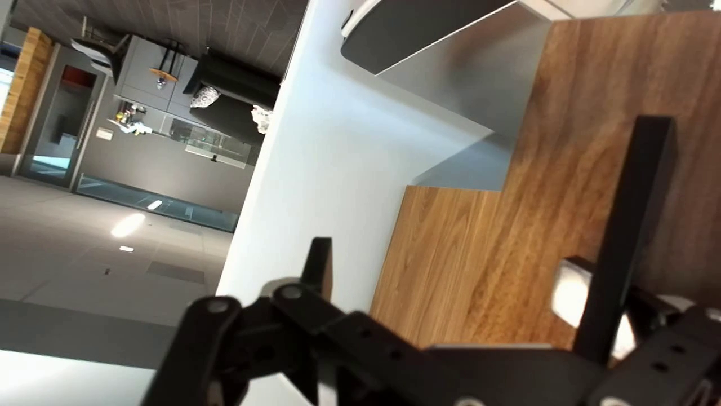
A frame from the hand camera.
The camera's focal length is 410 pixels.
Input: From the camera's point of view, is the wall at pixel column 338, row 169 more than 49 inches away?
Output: no
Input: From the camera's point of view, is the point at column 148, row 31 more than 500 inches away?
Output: no
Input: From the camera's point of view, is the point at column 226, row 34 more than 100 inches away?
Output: yes
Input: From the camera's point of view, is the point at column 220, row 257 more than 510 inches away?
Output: no
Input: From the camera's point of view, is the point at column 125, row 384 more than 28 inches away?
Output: yes
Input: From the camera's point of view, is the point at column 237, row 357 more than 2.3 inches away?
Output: yes
